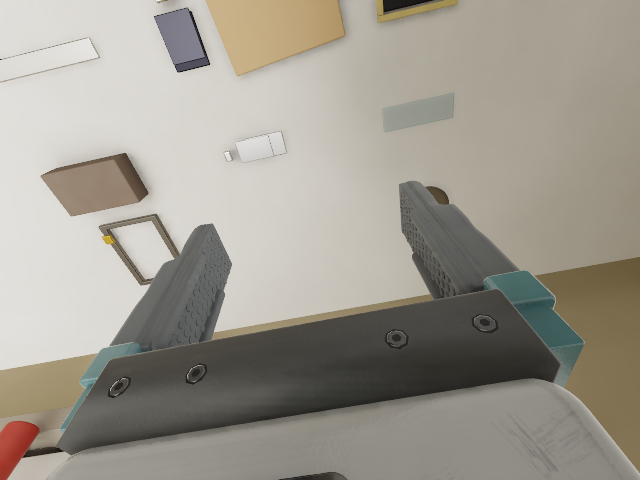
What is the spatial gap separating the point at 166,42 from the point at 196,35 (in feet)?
0.111

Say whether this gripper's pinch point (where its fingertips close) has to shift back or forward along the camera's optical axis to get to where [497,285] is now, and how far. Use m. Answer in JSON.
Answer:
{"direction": "back", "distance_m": 0.077}

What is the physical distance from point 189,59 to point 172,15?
0.040 metres

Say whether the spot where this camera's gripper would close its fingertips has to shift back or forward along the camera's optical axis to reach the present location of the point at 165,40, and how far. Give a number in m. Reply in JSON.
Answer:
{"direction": "forward", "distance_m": 0.159}

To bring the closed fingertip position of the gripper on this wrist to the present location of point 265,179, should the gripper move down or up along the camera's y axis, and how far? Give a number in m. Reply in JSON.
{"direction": "up", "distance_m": 0.078}

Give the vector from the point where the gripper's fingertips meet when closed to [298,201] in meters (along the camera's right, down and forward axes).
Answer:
(-0.026, -0.050, 0.277)

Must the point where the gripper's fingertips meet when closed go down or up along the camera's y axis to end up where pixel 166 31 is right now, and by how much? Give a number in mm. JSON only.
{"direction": "up", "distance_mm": 214}

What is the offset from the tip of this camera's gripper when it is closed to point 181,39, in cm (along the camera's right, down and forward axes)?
(-14.4, -20.8, 15.9)

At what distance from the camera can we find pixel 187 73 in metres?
0.335

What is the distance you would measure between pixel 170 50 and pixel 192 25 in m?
0.036

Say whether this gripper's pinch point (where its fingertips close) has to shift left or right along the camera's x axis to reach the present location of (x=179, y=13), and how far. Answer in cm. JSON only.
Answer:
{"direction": "left", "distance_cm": 14.0}

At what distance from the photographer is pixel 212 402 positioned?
2.21 inches

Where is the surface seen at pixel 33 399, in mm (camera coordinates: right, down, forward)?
(-891, 496, 903)

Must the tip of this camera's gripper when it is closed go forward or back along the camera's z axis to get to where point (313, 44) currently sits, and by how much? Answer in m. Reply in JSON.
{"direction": "forward", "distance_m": 0.166}

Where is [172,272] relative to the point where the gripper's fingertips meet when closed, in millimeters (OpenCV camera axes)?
(-53, 20, -38)

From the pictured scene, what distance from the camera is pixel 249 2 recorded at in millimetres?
297

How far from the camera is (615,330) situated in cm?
72.7

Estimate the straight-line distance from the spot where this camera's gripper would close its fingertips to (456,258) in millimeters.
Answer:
80

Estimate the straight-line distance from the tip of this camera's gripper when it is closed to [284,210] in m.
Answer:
0.291

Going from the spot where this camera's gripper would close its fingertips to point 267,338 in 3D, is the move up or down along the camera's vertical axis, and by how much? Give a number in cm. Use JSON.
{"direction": "down", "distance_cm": 3.0}
